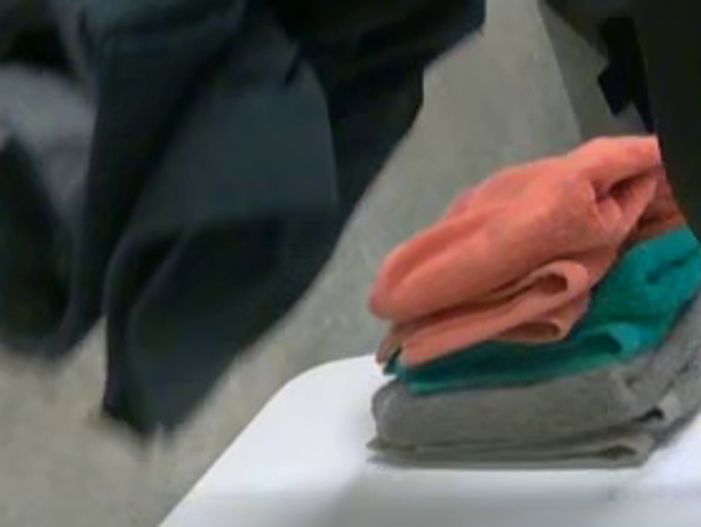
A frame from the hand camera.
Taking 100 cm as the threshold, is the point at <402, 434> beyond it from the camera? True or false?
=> false
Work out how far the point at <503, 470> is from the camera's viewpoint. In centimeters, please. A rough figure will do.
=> 66 cm
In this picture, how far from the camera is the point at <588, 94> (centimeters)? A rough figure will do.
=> 181 cm
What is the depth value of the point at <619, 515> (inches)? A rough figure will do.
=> 23 in
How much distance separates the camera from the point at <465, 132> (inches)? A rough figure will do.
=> 55 in
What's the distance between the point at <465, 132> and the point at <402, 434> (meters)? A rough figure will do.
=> 0.78 m
